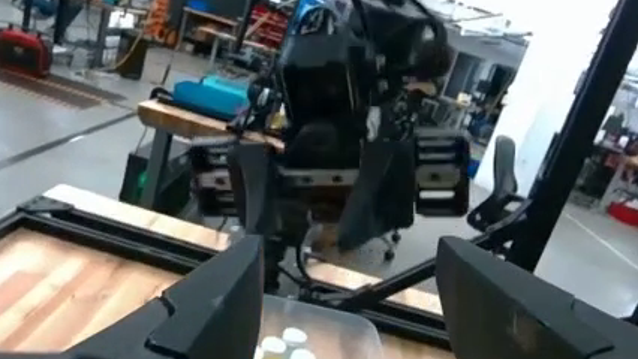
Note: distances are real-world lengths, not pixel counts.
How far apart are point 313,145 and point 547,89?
4.596 m

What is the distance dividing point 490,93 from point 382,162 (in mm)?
5120

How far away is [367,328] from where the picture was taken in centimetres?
61.6

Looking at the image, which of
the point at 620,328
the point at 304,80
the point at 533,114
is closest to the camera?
the point at 620,328

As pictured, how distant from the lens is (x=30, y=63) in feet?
15.513

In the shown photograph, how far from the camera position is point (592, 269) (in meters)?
4.038

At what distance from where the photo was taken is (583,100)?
63.6 centimetres

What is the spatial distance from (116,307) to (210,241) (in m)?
0.239

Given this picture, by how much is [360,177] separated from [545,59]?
4742 millimetres

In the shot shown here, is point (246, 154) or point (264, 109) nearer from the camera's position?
point (246, 154)

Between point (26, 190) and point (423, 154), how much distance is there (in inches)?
112.14

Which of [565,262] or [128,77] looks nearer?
[565,262]

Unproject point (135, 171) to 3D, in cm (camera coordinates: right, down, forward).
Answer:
(-80.0, -3.6, 210.5)

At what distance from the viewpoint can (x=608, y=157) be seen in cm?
533.0

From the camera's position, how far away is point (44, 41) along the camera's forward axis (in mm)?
4727

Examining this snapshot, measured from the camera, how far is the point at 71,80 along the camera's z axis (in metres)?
5.132

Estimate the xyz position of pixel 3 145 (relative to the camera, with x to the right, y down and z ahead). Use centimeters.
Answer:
(-203.4, -21.7, 308.4)

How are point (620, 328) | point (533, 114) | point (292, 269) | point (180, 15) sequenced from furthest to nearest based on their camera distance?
point (180, 15) > point (533, 114) > point (292, 269) > point (620, 328)

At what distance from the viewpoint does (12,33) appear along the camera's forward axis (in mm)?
4660

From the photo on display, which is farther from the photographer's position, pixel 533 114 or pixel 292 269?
pixel 533 114

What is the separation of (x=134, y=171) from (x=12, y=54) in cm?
359.6

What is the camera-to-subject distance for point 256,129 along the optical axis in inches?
67.46

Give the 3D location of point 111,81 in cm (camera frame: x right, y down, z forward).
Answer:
(-233.1, -110.2, 540.1)
